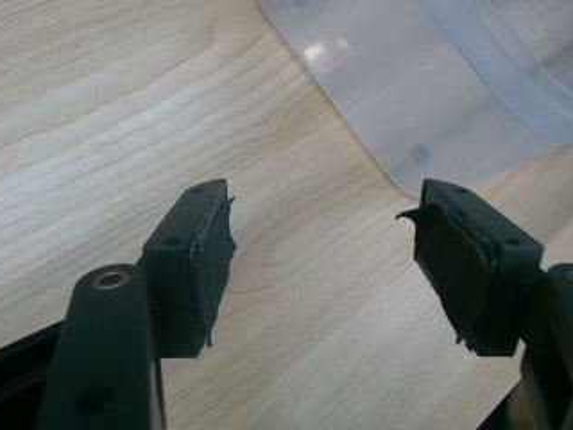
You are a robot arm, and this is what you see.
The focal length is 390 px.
more distant of the box at (418, 115) / the spot at pixel (115, 219) - The box at (418, 115)
the spot at pixel (369, 314) z distance from camera - 196 mm
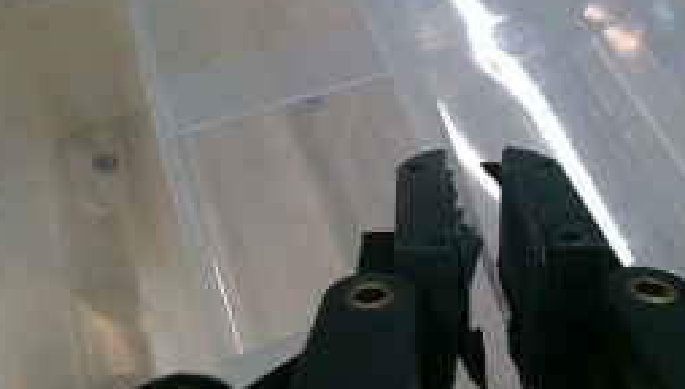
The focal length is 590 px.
the spot at pixel (527, 303) z distance from camera - 82 mm
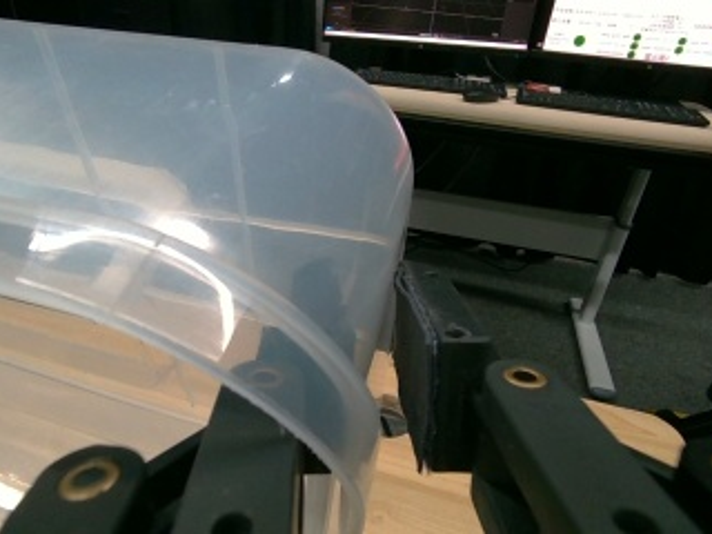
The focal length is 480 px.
the keyboard at (590, 105) z distance from camera - 1251 mm
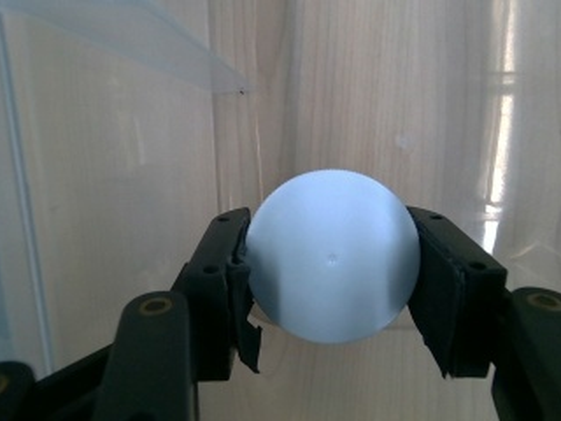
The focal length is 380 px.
the pale ball at (332, 255) z distance from camera - 86 mm
